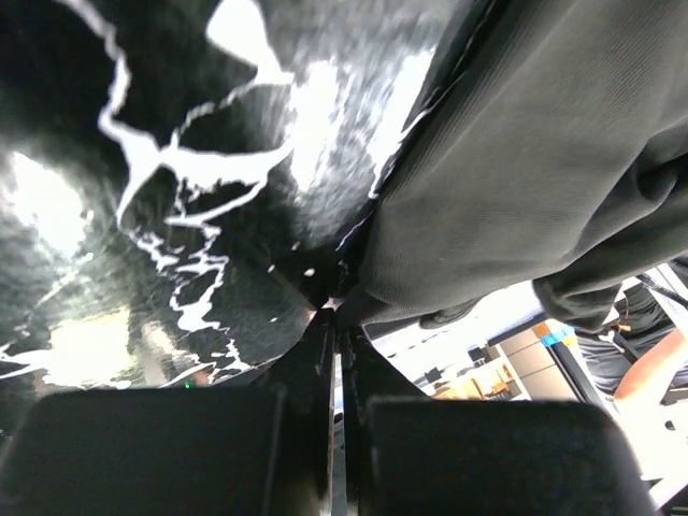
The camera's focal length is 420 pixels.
The lateral offset of the fabric at (543,172) from the gripper fingertips is 0.045 m right.
